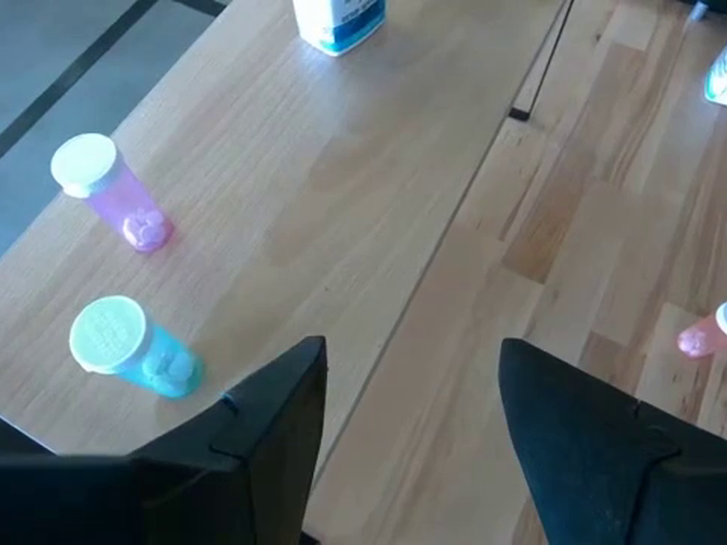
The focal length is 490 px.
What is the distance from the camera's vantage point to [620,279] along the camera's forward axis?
0.384m

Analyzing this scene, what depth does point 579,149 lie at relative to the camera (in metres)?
0.436

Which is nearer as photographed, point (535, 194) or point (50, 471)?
point (50, 471)

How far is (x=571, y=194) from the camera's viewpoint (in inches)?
16.45

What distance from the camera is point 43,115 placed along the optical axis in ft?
5.347

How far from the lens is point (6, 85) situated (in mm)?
1697

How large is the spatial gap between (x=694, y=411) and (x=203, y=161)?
37.0cm

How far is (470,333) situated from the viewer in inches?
14.75

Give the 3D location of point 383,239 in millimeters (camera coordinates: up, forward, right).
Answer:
(16, 245, 10)

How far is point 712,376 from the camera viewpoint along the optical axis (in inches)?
13.80

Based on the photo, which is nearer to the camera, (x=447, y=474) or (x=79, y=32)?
(x=447, y=474)

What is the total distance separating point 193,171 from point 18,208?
1.550 m

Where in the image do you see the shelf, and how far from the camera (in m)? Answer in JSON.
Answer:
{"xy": [343, 180], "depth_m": 0.261}

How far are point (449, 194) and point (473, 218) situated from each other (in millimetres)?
168

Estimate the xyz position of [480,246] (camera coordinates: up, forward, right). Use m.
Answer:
(0.022, 0.404, 0.097)

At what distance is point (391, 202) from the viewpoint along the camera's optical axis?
254 millimetres

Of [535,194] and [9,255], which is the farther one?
[535,194]

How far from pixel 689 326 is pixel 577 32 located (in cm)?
31.7
